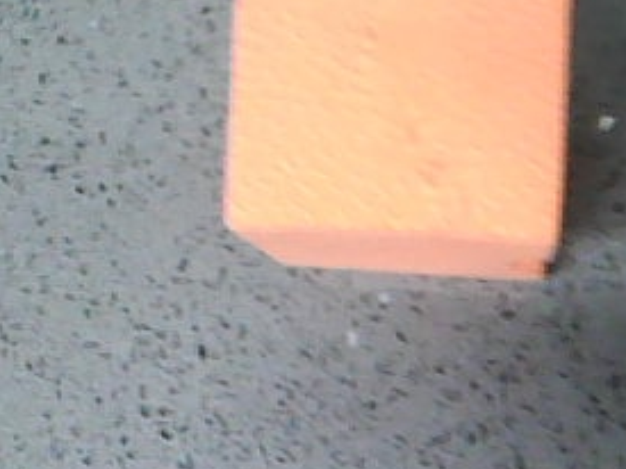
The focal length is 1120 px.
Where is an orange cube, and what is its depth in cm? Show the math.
Pixel: (401, 30)
Edge pixels: (232, 79), (564, 93)
Span in the image = √((564 - 232)² + (93 - 79)²) = 332 px
Real span ≈ 5.9 cm
Depth = focal length × real span / span in the image = 1120 × 5.9 / 332 = 19.9 cm
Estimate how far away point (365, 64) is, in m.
0.20
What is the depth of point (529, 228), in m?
0.19
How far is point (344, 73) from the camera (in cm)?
19.9
